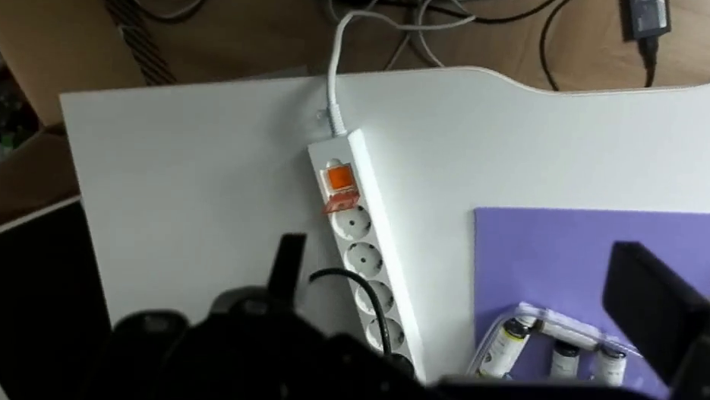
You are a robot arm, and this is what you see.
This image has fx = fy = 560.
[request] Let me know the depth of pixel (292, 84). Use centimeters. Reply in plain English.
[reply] The estimated depth of pixel (292, 84) from the camera is 57.0 centimeters.
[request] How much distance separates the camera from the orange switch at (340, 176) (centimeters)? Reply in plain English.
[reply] The orange switch at (340, 176) lies at roughly 54.8 centimeters from the camera.
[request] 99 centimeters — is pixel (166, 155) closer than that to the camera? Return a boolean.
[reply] True
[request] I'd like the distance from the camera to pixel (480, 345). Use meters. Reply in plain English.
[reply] Looking through the camera, pixel (480, 345) is about 0.584 meters away.
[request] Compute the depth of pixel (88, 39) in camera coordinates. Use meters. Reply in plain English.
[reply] The range from the camera to pixel (88, 39) is 1.233 meters.
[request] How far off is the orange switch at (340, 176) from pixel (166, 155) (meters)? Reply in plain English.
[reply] The vector from pixel (166, 155) to the orange switch at (340, 176) has a length of 0.218 meters.
